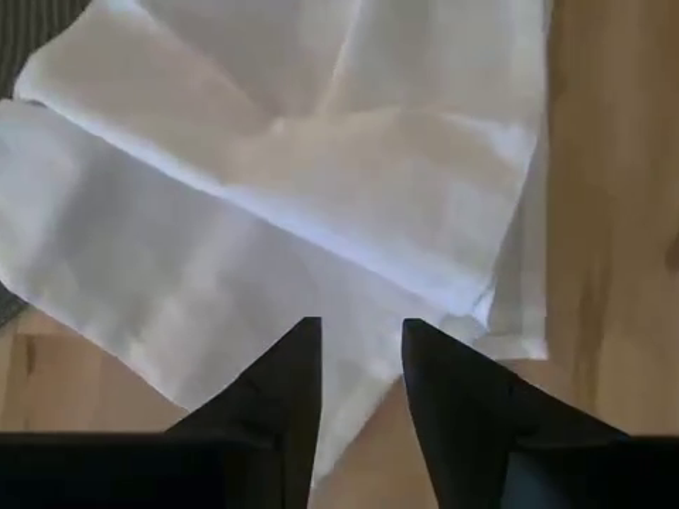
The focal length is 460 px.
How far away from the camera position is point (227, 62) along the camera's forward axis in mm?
238

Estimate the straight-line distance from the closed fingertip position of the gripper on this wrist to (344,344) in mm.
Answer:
137

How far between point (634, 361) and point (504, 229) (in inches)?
4.61

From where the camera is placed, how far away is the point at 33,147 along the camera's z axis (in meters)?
0.221

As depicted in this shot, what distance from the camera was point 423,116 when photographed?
0.814 feet

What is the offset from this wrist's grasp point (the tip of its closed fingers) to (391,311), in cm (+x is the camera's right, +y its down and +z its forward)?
(2.3, 1.1, 13.8)

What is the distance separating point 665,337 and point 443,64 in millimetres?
203

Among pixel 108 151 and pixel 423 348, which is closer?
pixel 423 348

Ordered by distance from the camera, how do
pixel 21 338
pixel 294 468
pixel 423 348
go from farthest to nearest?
pixel 21 338 → pixel 423 348 → pixel 294 468

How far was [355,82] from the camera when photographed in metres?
0.247

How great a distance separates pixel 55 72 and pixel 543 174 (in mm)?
262

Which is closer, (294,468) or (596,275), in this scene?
(294,468)

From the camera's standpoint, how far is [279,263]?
240mm

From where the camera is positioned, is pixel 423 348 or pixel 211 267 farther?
pixel 211 267

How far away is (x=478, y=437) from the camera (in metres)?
0.066

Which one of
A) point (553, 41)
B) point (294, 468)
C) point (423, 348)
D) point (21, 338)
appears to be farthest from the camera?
point (553, 41)

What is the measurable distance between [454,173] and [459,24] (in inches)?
3.44

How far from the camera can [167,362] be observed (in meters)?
0.232

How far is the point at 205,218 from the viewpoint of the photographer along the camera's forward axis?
235mm

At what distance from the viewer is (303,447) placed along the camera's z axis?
2.80 inches

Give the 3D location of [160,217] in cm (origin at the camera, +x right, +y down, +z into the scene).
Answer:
(-9.3, -1.9, 23.2)

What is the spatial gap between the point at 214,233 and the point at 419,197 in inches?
4.23

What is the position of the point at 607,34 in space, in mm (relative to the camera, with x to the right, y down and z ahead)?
(155, -127, 271)

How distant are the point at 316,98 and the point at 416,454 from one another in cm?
20.0

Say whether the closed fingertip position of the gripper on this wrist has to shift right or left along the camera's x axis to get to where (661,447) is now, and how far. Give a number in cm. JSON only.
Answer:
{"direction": "right", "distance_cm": 2.0}

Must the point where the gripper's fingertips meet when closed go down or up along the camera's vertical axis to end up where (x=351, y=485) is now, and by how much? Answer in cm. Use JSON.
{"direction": "down", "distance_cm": 10.4}

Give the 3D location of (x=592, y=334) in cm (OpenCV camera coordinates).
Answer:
(14.4, 4.6, 26.6)
